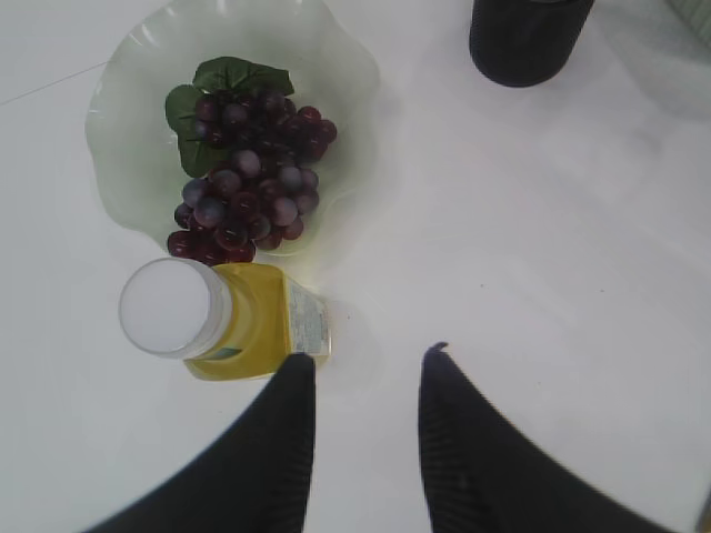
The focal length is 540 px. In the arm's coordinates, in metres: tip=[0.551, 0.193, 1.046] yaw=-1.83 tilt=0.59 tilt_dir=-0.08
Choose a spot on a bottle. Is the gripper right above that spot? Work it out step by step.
Bottle: at (240, 328)
Spot straight below the gripper: (406, 377)
Error right in the image ~ -0.069 m
Error up in the image ~ 0.022 m
Image right, in the arm's axes = (cos(yaw), sin(yaw)) = (cos(-1.83), sin(-1.83)) = (-0.256, -0.967)
Image up, in the arm's axes = (-sin(yaw), cos(yaw)) = (0.967, -0.256)
Move = error right * image right + error up * image up = -0.069 * (-0.256, -0.967) + 0.022 * (0.967, -0.256) = (0.039, 0.061) m
Goal = tip + move = (0.551, 0.193) + (0.039, 0.061) = (0.590, 0.254) m
Distance to move = sqrt(0.039**2 + 0.061**2) = 0.072 m
Lined up (within 0.02 m)? 0.072 >= 0.02, so no
